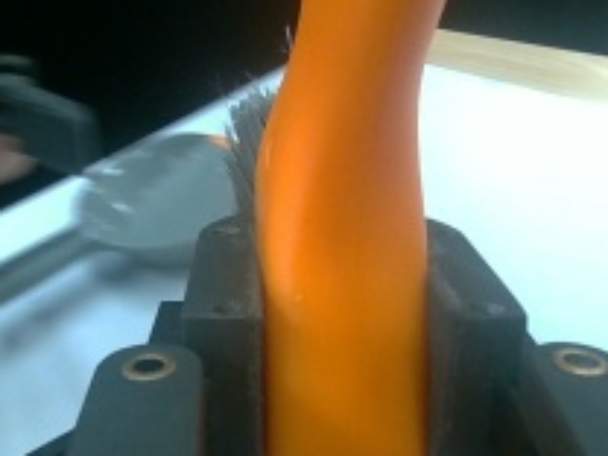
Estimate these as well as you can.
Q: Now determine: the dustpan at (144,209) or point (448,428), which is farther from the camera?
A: the dustpan at (144,209)
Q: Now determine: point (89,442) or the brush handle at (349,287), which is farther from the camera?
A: the brush handle at (349,287)
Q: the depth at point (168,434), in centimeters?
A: 6.0 centimeters
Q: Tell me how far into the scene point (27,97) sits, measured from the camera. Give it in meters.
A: 0.220 meters
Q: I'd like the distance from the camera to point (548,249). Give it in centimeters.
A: 32.4 centimeters
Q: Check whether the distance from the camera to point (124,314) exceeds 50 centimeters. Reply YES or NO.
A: NO
